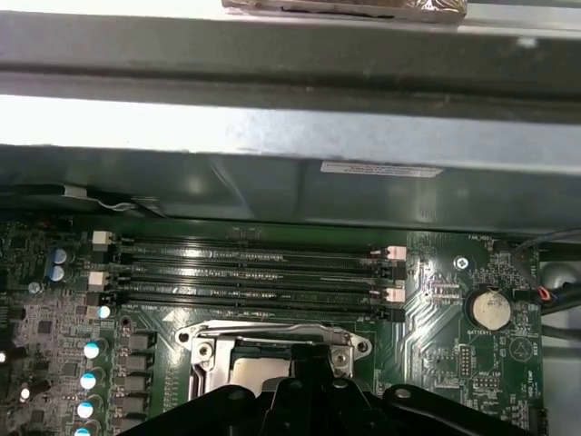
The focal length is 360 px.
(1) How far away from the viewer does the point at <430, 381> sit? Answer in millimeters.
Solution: 187 mm.
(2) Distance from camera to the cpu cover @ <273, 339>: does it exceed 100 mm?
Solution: Yes.
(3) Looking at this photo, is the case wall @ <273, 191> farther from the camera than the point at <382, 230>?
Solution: No.
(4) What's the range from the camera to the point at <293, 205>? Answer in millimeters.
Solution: 153 mm.
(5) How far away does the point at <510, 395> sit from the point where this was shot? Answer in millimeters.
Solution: 186 mm.
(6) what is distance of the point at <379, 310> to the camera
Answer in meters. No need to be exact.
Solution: 0.18 m.
